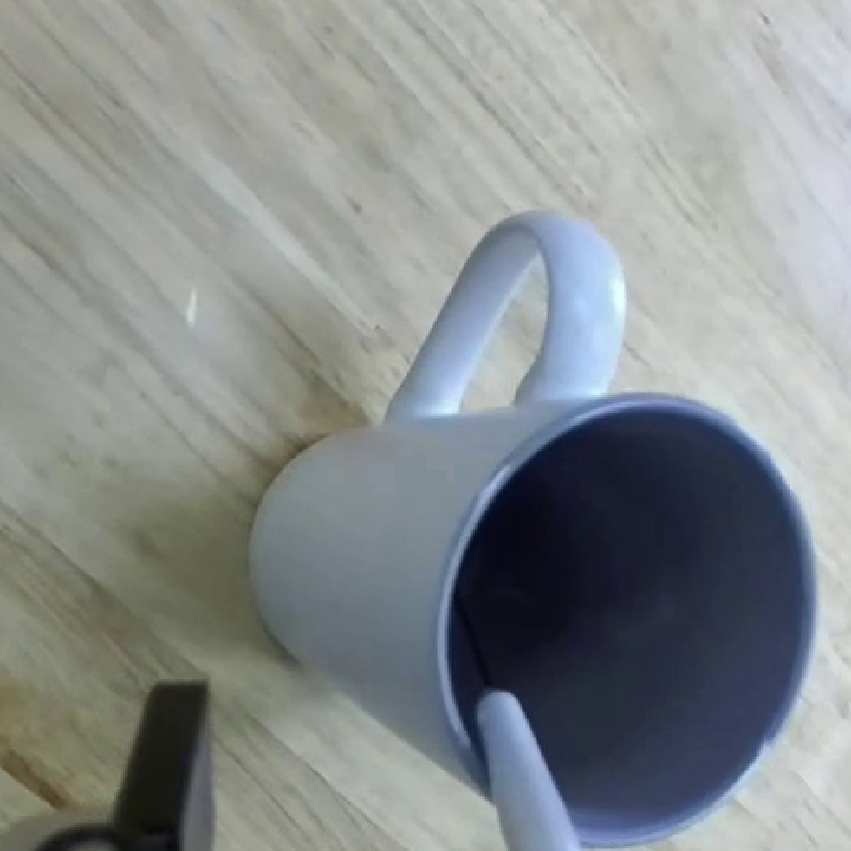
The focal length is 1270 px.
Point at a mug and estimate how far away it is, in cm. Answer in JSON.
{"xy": [534, 569], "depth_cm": 32.9}
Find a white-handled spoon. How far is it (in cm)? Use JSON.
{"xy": [527, 799], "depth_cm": 20.6}
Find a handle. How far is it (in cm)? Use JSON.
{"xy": [581, 344], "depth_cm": 24.3}
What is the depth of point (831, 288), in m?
0.398
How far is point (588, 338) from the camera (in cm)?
24.3
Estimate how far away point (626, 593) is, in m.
0.297
